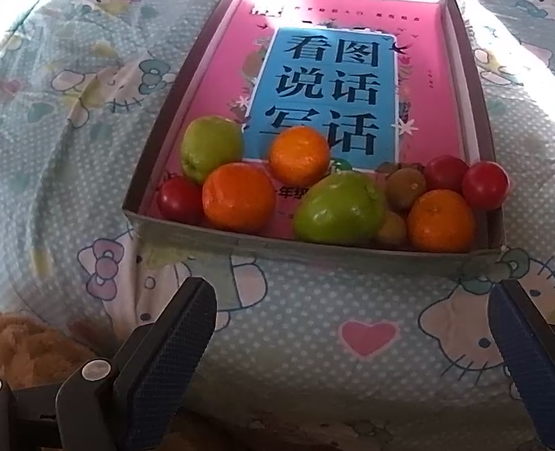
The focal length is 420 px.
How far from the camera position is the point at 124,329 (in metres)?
0.25

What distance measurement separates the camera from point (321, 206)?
0.22 metres

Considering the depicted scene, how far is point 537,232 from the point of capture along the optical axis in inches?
9.80

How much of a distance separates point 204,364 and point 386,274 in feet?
0.41

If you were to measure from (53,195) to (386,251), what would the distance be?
0.23 metres

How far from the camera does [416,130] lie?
0.29 metres

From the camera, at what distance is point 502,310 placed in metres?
0.10

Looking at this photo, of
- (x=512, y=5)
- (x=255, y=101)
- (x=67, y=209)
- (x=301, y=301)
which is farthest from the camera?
(x=512, y=5)

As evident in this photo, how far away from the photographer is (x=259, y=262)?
25.7 cm

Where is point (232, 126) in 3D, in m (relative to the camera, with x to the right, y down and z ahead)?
(-0.030, -0.063, 0.263)

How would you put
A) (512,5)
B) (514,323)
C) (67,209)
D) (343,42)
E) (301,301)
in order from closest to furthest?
(514,323), (301,301), (67,209), (343,42), (512,5)

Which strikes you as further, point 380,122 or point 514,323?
point 380,122

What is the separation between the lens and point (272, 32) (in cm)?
36.1

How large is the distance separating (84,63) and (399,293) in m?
0.35

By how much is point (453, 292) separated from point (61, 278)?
0.26 metres

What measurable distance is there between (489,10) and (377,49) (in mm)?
190

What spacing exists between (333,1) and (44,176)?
0.32 meters

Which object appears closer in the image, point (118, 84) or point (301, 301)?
point (301, 301)

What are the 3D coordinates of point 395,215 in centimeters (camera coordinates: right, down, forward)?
(6.8, -0.5, 23.4)

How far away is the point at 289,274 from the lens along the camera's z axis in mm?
252

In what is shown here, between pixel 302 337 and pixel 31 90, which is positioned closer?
pixel 302 337

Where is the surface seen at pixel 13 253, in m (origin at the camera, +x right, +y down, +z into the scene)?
(-0.197, 0.026, 0.264)

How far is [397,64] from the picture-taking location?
331 millimetres
